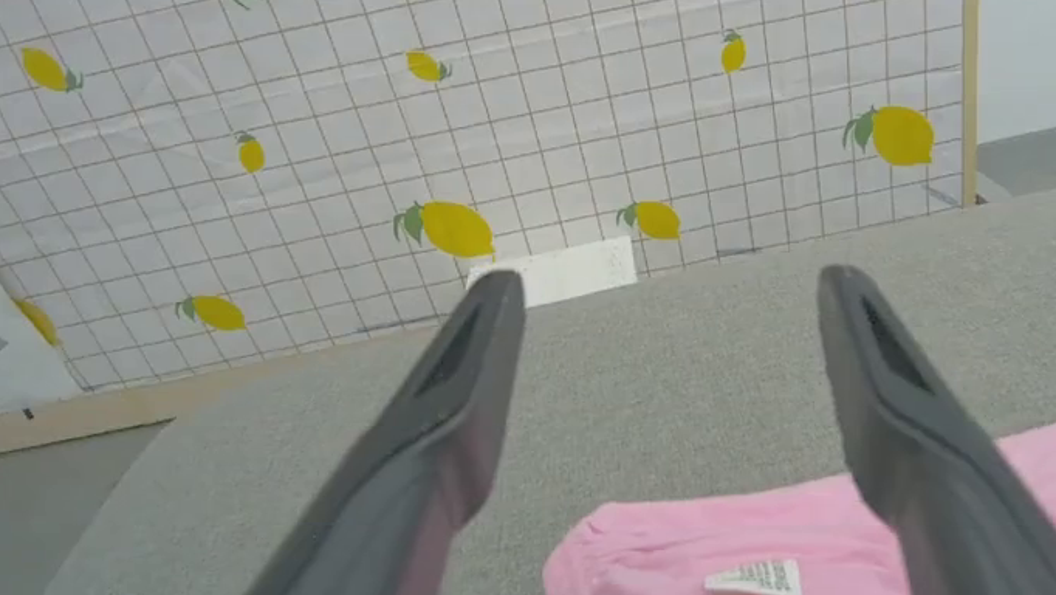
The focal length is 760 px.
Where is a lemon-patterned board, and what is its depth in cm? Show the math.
Position in the image: (892, 127)
Edge pixels: (843, 135), (932, 135)
Size in pixels = 932 - 843 = 89 px
True size ≈ 12.1 cm
Distance from the camera = focal length × true size / size in pixels = 760 × 12.1 / 89 = 103.3 cm
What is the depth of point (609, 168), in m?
0.97
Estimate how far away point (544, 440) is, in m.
0.36
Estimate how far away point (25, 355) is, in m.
1.01
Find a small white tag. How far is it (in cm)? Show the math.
Position in the image: (768, 577)
Edge pixels: (705, 579), (799, 579)
Size in pixels = 799 - 705 = 94 px
True size ≈ 2.7 cm
Distance from the camera = focal length × true size / size in pixels = 760 × 2.7 / 94 = 21.8 cm
